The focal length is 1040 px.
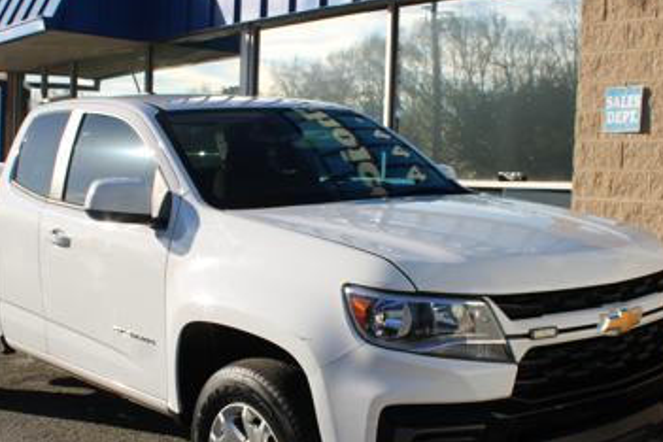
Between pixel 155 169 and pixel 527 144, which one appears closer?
pixel 155 169

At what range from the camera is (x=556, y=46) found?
29.1 feet

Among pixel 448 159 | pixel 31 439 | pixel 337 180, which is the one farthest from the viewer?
pixel 448 159

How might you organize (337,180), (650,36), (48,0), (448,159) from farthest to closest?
1. (48,0)
2. (448,159)
3. (650,36)
4. (337,180)

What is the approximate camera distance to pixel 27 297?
18.3ft

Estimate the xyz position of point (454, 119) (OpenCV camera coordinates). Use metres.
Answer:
(1.12, -0.92, 9.70)

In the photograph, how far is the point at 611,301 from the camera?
3907 mm

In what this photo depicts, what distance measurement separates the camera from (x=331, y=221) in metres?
4.13

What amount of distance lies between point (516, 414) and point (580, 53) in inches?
217

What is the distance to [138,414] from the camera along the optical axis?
20.9 feet

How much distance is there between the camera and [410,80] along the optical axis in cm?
1016

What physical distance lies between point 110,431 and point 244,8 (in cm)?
670

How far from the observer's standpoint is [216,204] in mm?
4475

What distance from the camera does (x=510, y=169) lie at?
9233 millimetres

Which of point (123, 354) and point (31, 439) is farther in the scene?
point (31, 439)

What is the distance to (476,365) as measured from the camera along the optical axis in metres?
3.48

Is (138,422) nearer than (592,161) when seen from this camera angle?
Yes

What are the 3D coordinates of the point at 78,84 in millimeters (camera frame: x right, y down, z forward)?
(-3855, -2080, 15913)

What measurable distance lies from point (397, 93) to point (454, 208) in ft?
19.0

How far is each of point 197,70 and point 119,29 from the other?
1.10 m

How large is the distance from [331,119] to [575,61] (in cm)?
390

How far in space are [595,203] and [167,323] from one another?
15.8ft

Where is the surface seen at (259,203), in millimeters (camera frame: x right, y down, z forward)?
(-314, -77, 4564)
